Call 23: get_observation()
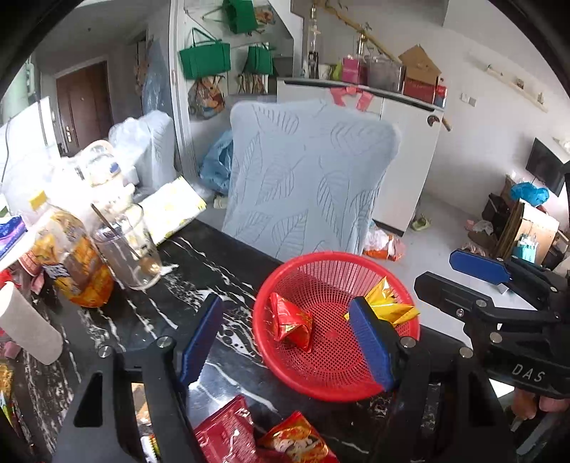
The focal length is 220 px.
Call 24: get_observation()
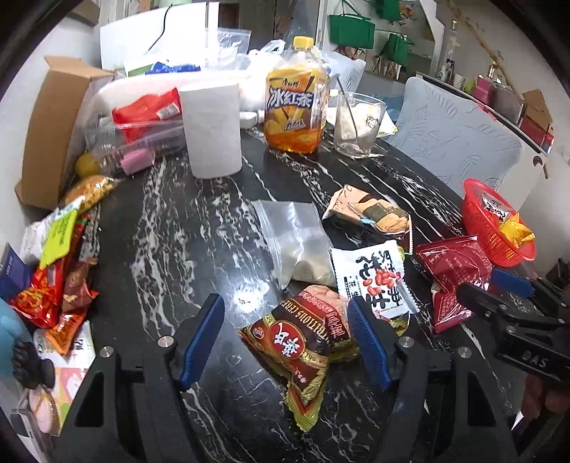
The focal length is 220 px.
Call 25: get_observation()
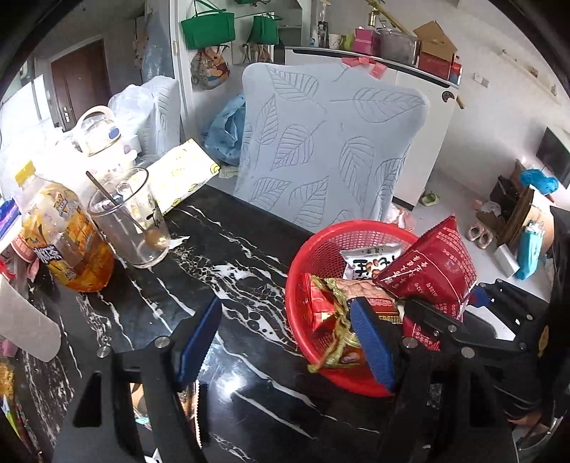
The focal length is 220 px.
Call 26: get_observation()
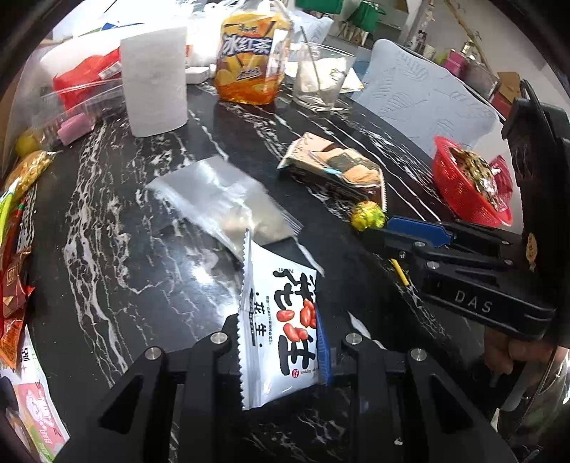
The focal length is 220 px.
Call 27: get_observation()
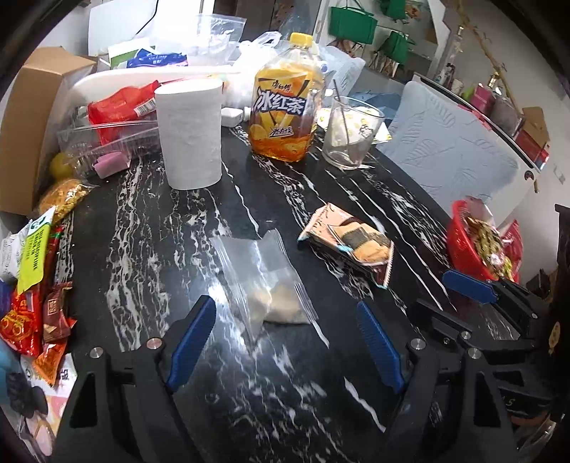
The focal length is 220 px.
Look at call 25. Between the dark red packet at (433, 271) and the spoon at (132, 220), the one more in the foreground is the dark red packet.
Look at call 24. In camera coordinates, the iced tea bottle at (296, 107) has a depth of 279 millimetres.
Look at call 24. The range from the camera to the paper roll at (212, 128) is 228 millimetres.
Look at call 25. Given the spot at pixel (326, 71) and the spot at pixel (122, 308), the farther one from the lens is the spot at pixel (326, 71).
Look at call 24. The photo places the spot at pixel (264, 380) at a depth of 130 millimetres.
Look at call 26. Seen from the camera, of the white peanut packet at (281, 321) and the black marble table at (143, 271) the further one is the black marble table.
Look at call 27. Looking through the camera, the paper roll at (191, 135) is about 197 millimetres away.
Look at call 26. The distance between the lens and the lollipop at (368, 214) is 160 millimetres.
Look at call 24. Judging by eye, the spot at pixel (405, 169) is 352 millimetres from the camera.
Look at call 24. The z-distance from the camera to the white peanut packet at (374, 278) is 168 millimetres.
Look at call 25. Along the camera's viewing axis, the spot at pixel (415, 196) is 1363 millimetres out.
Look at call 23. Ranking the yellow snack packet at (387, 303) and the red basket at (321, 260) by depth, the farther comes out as the red basket.
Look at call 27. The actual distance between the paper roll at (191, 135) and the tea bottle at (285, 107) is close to 130 millimetres.
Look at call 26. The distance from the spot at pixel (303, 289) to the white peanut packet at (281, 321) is 22 millimetres.
